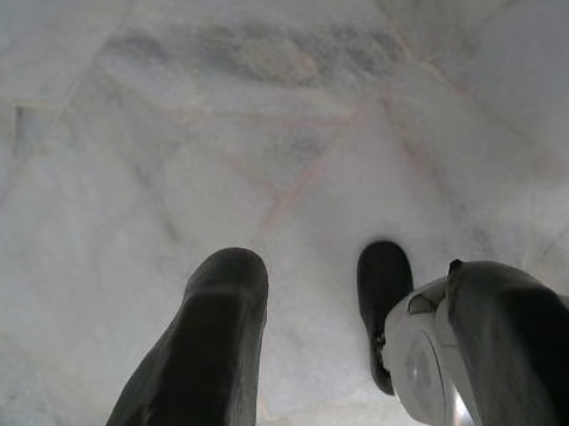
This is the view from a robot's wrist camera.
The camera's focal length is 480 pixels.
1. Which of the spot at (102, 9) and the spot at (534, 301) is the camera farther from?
spot at (102, 9)
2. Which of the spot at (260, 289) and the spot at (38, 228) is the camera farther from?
spot at (38, 228)
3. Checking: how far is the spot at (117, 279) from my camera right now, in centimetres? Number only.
66.8
